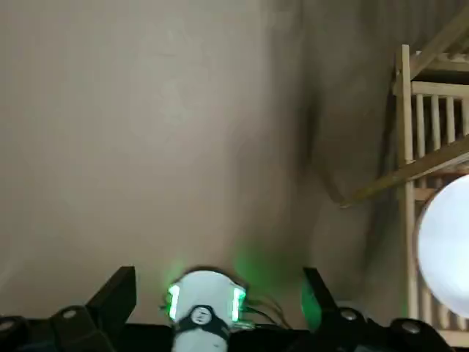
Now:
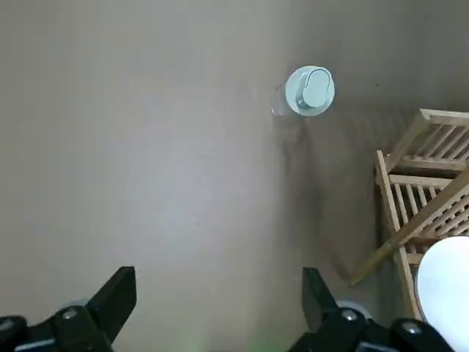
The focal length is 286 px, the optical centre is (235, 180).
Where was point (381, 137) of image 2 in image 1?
[413, 24]
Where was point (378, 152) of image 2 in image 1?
[404, 48]
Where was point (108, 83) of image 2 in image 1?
out of view
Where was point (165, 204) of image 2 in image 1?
[124, 118]
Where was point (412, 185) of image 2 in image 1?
[441, 97]
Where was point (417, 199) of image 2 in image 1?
[442, 114]
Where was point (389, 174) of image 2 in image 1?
[412, 82]
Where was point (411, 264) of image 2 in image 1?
[416, 201]
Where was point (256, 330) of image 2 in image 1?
[238, 246]
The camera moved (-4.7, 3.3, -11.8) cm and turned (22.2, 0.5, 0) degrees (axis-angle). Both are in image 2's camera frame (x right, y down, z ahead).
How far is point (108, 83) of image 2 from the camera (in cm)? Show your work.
Same point in image 1: out of view, so can't triangulate
Depth ≈ 56.2 cm
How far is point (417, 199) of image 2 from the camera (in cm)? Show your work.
Same point in image 1: (442, 114)
Lens distortion: small
With the camera's turn undone = (442, 114) rotated by (-22.2, -0.5, 0) degrees = (436, 226)
Disparity in y = 226 - 199 = 27 px
Pixels from centre = 226 - 180 = 46 px
Depth = (focal length × move down - pixels from centre × move ahead) / disparity = (286 × 3.3 - 46 × (-11.8)) / 27 = (943.8 - (-542.8)) / 27 = 1486.6 / 27 = 55.1 cm
